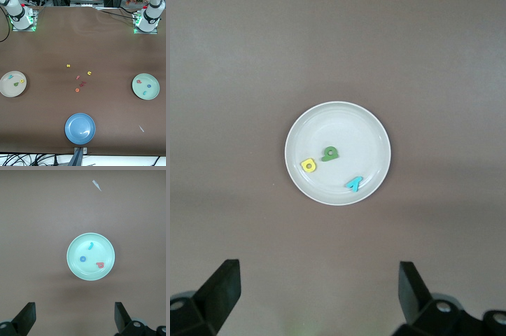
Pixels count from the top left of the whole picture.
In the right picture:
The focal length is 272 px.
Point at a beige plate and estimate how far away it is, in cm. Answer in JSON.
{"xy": [359, 134], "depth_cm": 51.4}
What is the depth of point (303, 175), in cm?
53.4
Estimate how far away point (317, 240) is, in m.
0.576
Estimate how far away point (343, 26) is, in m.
0.475
